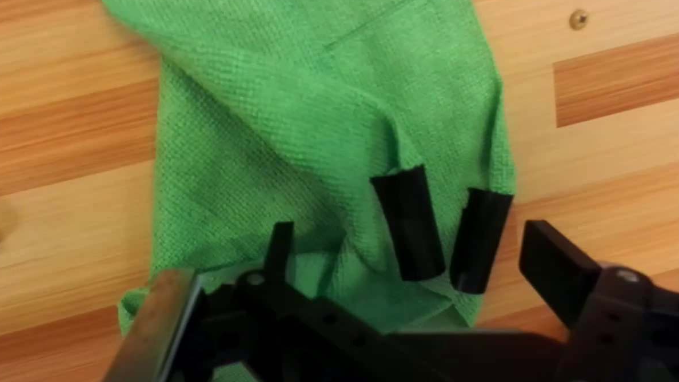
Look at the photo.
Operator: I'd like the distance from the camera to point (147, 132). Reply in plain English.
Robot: It's about 174 mm away.
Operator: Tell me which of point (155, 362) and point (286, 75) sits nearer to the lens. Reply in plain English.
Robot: Point (155, 362) is closer to the camera.
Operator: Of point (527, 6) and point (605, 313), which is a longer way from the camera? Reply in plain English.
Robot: Looks like point (527, 6).
